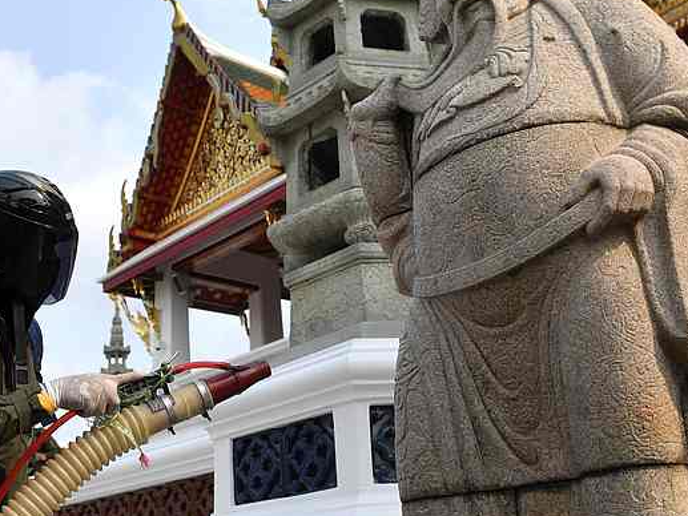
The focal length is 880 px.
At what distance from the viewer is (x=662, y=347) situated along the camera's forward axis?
202 centimetres

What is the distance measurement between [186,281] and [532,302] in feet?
36.4

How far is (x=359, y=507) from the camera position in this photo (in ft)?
11.5

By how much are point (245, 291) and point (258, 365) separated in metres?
11.5

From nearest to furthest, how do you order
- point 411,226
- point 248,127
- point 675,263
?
point 675,263 < point 411,226 < point 248,127

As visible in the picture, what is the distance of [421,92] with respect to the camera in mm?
2518

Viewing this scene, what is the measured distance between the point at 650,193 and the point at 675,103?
0.99 feet

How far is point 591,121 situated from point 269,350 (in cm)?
645

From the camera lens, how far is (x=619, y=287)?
2035 millimetres

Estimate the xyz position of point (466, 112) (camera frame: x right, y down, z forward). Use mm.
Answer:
(319, -379, 2310)

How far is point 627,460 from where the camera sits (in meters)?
1.91

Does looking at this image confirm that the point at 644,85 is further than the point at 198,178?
No

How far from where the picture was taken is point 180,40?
12.5 metres

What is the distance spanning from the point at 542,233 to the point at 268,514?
2329 millimetres

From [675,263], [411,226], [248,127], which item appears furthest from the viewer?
[248,127]

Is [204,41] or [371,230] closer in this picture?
[371,230]

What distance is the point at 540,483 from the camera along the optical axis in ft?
6.84

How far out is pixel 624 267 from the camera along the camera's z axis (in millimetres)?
2051

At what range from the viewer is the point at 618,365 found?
6.45ft

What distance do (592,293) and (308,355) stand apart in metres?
2.25

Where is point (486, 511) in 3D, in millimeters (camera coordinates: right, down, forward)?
(344, 613, 2125)

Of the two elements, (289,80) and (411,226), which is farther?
(289,80)

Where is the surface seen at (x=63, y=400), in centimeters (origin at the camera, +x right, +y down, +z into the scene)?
(-65, 33, 203)
